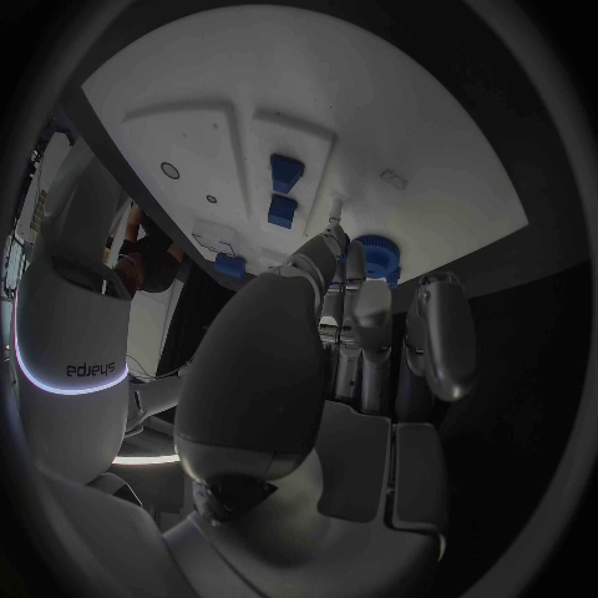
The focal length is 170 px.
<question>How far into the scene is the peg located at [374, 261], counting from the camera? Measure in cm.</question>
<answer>~16.7cm</answer>
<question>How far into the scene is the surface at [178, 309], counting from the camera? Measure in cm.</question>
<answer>~149.9cm</answer>
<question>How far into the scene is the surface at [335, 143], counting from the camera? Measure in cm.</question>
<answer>~9.2cm</answer>
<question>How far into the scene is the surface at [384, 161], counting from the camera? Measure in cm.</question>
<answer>~9.1cm</answer>
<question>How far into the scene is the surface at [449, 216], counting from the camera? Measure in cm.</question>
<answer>~10.2cm</answer>
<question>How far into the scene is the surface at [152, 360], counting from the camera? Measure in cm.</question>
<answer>~136.3cm</answer>
